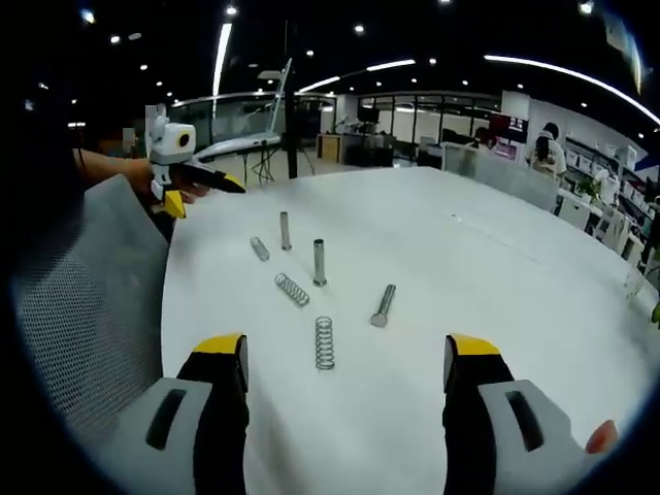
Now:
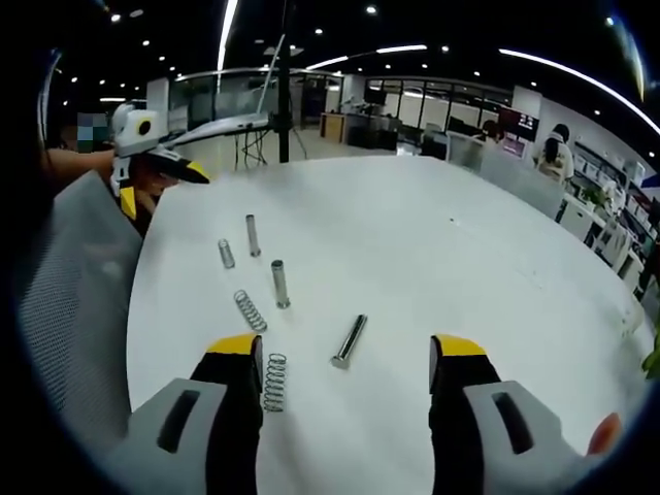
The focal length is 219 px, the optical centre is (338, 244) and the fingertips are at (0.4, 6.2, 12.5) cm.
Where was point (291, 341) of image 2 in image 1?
[333, 309]
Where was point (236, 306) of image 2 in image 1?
[277, 288]
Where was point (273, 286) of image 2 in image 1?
[312, 266]
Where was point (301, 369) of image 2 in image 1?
[346, 329]
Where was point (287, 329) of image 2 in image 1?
[327, 300]
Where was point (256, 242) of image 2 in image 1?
[288, 238]
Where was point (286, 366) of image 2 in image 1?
[332, 327]
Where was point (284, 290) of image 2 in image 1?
[322, 269]
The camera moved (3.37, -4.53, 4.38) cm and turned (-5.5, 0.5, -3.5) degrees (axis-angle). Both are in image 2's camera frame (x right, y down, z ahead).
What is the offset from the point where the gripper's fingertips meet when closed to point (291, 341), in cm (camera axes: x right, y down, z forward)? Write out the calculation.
Same point in image 1: (333, 309)
Lens distortion: too large to triangulate
Depth by eye ≈ 19.0 cm
Right of the camera ≈ -4.5 cm
Down from the camera ≈ 9.3 cm
Offset = (right, down, depth) - fingertips = (-4.5, 9.3, 19.0) - (0.4, 6.2, 12.5) = (-4.9, 3.1, 6.5) cm
Would closing now pinch that exact spot? no
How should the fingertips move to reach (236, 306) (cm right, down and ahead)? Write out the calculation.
Same point in image 1: (277, 288)
Lens distortion: too large to triangulate
Depth by eye ≈ 21.6 cm
Right of the camera ≈ -11.2 cm
Down from the camera ≈ 6.9 cm
Offset = (right, down, depth) - fingertips = (-11.2, 6.9, 21.6) - (0.4, 6.2, 12.5) = (-11.6, 0.7, 9.1) cm
Would closing now pinch that exact spot? no
